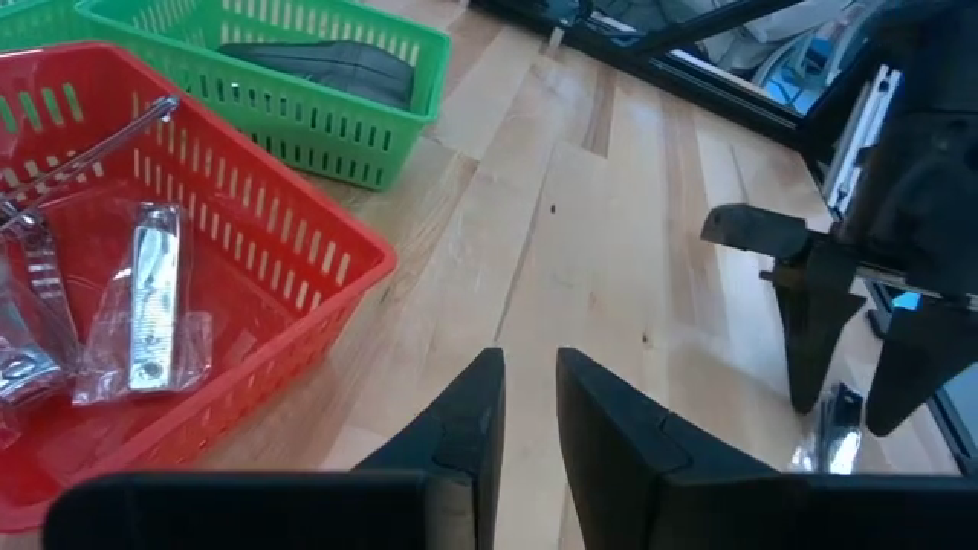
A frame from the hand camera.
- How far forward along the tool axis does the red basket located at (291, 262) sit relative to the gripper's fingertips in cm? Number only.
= 8.3
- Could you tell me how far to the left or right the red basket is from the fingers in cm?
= left: 8.7
